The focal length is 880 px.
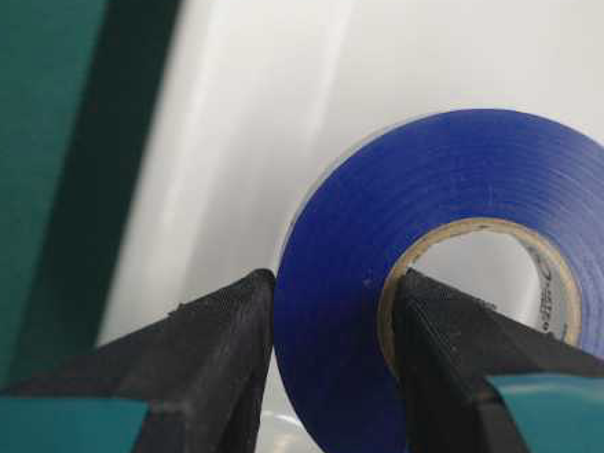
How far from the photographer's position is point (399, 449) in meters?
0.142

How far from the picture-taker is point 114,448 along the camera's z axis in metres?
0.079

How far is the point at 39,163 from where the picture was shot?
0.719 feet

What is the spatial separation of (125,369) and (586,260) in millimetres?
75

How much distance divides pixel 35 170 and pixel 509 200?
12.8cm

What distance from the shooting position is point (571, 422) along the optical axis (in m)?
0.079

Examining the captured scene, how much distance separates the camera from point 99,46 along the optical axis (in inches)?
8.61

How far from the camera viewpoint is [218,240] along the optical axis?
7.77 inches

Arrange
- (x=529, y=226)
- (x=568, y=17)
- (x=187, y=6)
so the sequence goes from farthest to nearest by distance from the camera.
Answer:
(x=568, y=17), (x=187, y=6), (x=529, y=226)

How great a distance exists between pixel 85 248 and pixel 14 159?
0.029 m

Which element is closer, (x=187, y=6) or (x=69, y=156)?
(x=187, y=6)

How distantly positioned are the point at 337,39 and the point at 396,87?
0.060 feet

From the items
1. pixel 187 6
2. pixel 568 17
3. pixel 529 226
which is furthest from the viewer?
pixel 568 17

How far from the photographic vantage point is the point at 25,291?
0.716 feet

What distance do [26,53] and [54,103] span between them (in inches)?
0.59

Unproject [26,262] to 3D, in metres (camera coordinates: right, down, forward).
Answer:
(-0.069, 0.009, 0.218)

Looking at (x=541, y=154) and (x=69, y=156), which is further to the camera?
(x=69, y=156)

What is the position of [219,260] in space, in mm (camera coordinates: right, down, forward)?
(-19, 8, 200)

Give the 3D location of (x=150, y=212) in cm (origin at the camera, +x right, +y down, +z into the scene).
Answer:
(-3.0, -0.3, 17.4)

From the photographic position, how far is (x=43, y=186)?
0.219 meters

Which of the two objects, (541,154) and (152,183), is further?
(152,183)

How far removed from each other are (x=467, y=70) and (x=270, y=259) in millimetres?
63

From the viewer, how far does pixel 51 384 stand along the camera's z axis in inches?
3.89
